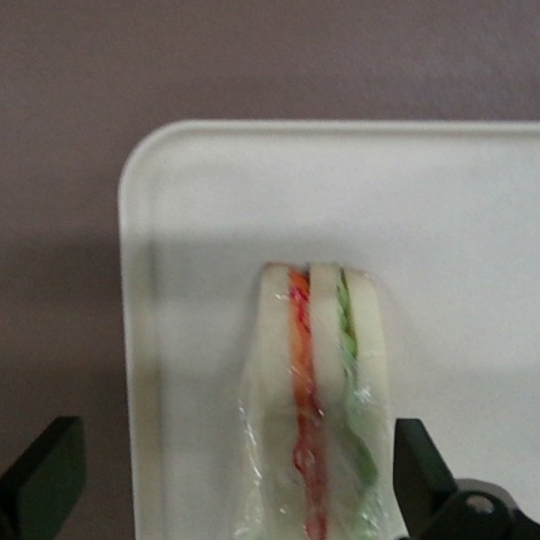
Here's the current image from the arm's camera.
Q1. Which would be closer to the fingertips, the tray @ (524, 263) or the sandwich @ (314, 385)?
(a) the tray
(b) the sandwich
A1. (b) the sandwich

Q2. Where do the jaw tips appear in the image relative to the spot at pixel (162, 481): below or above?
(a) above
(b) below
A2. (a) above

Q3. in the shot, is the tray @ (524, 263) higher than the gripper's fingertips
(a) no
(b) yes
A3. (b) yes

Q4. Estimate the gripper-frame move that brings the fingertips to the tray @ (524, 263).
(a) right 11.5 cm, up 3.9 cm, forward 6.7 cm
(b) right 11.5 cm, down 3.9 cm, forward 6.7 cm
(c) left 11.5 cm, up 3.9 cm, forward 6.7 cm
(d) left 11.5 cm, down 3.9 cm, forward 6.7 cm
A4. (a) right 11.5 cm, up 3.9 cm, forward 6.7 cm

